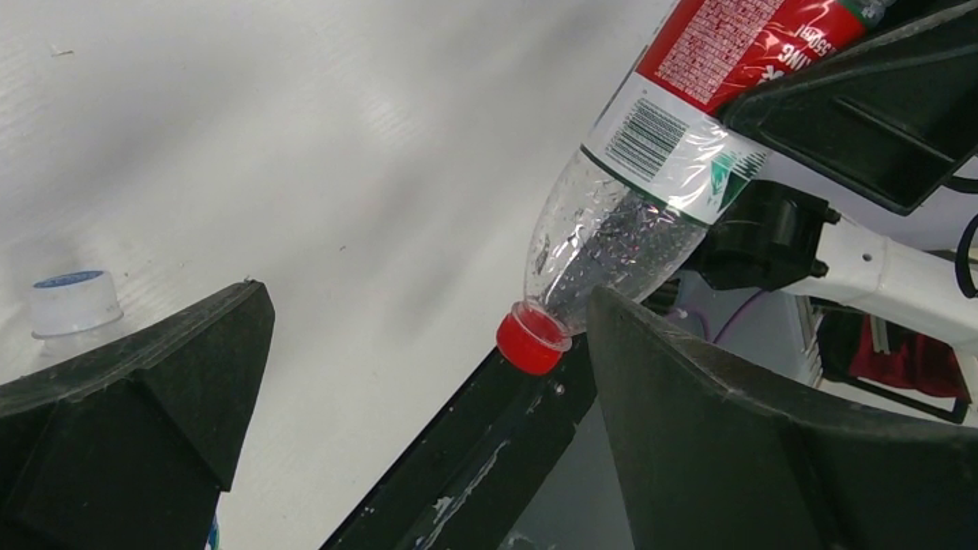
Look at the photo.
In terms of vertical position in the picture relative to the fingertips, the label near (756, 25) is further up.
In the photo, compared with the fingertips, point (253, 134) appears higher.
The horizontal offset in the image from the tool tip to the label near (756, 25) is 11 centimetres to the right.
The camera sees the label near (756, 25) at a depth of 20 centimetres.
